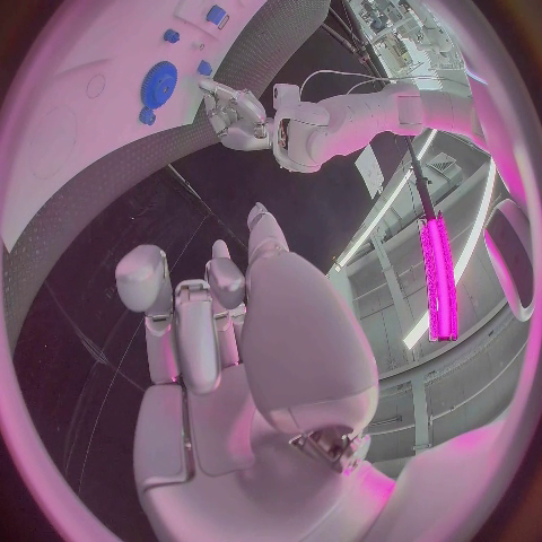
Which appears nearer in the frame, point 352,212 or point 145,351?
point 145,351

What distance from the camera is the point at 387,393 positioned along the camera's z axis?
1341mm

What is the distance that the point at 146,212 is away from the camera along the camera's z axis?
0.667 meters

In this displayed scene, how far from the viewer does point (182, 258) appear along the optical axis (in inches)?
29.97

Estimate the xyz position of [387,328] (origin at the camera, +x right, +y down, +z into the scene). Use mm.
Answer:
(2121, 797, 2076)

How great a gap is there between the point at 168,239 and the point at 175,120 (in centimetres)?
63.3

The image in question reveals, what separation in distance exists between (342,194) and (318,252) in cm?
41.4

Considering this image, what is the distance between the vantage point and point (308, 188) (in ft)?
3.218

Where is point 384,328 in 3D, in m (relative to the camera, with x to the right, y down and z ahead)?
(2.089, 0.808, 2.133)

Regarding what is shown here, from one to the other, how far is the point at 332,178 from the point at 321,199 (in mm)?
152

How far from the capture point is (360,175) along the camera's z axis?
3.179 feet

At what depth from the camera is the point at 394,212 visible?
7.810 ft

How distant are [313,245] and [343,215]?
321 millimetres

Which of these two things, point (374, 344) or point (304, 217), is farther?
point (374, 344)

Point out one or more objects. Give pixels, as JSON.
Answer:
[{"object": "blue round disc", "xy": [157, 82]}]

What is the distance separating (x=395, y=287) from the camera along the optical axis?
1.785 metres

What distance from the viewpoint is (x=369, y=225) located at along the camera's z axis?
85.08 inches
